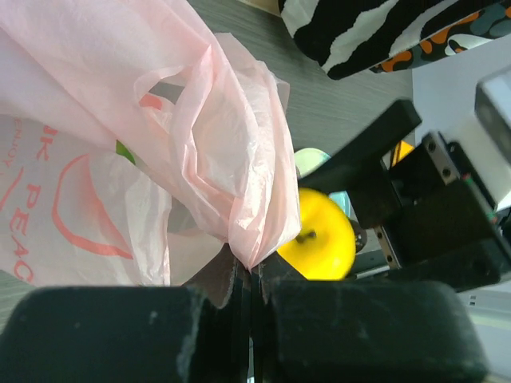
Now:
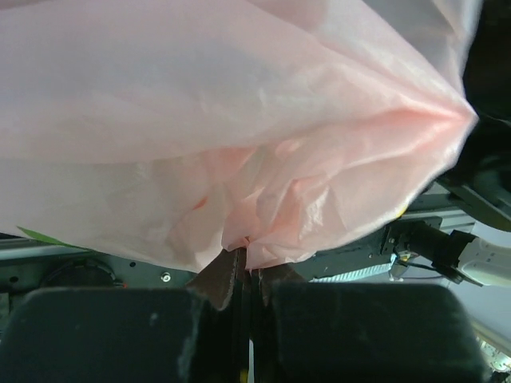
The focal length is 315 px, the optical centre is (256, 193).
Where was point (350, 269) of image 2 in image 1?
hidden
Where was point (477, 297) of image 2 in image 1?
hidden
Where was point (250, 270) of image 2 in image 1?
on the gripper
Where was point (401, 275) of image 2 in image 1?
hidden
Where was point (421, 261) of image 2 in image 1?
hidden
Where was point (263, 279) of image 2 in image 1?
on the gripper
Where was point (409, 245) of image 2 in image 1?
hidden
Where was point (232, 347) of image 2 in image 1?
on the gripper
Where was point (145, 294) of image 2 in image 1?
on the gripper
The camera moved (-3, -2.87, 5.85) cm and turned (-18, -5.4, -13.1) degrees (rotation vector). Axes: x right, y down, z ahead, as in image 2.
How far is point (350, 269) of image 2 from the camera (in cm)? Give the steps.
Same point in image 1: hidden, so can't triangulate
Depth by eye: about 57.2 cm
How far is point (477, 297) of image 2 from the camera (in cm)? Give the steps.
Same point in image 1: hidden, so can't triangulate
Depth by eye: about 82.1 cm
